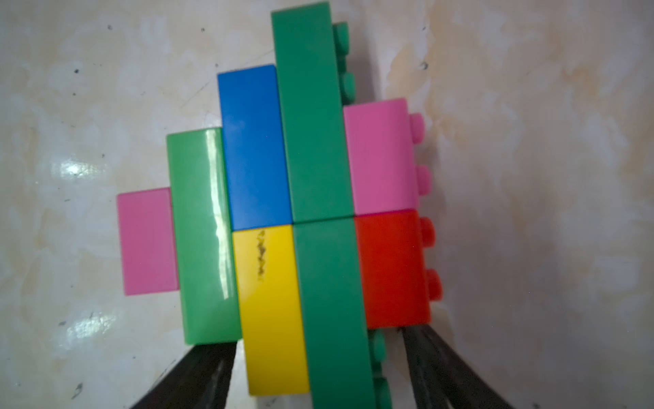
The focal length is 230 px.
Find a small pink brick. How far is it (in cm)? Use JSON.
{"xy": [144, 208], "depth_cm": 7.5}
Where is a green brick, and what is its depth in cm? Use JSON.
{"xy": [196, 164], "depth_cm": 7.4}
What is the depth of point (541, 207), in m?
0.096
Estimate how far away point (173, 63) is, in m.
0.109
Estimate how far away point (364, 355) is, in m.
0.069
